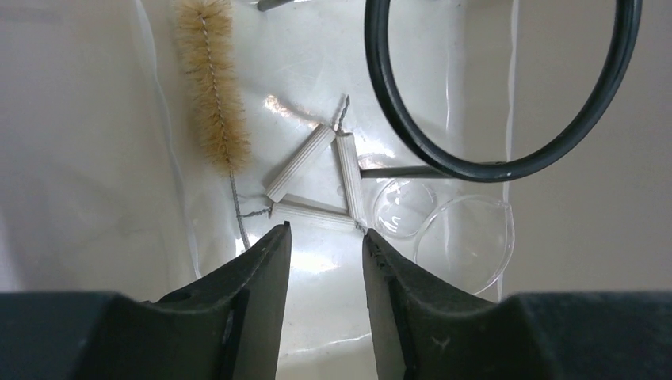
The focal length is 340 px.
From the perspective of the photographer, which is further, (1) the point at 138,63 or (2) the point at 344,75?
(2) the point at 344,75

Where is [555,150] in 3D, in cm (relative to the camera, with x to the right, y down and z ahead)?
(6.7, -1.3, 10.1)

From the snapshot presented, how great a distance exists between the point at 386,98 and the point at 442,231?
0.594 feet

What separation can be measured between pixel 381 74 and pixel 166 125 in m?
0.146

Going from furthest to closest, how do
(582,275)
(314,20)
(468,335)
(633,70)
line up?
1. (314,20)
2. (582,275)
3. (633,70)
4. (468,335)

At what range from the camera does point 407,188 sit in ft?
0.757

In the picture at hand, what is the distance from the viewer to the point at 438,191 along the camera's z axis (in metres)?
0.236

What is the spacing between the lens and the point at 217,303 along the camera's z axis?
6.8 centimetres

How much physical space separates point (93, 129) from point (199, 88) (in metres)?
0.060

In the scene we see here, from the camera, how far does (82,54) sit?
17.1 cm

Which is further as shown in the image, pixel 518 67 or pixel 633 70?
pixel 518 67

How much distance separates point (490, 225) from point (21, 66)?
0.906ft

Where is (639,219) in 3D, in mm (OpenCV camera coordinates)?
(126, 11, 137)

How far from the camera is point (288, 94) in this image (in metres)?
0.198

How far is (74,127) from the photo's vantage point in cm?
17.8

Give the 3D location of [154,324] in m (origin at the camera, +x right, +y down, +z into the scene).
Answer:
(-0.022, 0.016, 0.042)

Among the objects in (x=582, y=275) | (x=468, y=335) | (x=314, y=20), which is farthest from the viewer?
(x=314, y=20)

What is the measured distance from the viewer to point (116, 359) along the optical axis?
0.036m

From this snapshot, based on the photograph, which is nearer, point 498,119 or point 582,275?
point 582,275

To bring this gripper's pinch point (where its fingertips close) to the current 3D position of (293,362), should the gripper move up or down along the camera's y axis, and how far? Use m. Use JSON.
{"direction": "down", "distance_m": 0.104}

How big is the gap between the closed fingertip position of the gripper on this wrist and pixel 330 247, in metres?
0.082

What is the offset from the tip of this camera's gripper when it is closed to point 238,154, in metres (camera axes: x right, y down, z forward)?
(-0.051, -0.040, 0.049)

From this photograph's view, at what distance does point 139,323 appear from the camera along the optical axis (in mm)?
40

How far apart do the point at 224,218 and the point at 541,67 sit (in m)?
0.189

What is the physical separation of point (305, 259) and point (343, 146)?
3.07 inches

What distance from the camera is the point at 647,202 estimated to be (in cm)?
13.4

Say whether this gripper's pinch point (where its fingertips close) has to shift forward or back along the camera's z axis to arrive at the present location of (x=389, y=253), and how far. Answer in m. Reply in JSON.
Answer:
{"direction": "back", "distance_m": 0.039}
